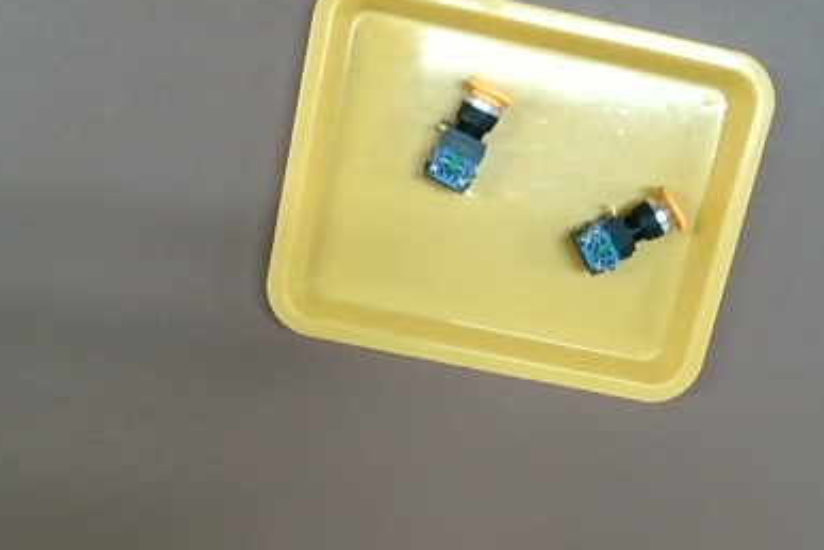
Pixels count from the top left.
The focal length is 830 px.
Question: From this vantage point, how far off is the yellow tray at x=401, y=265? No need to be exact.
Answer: Approx. 0.64 m.

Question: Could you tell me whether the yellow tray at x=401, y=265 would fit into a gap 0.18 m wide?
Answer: No.

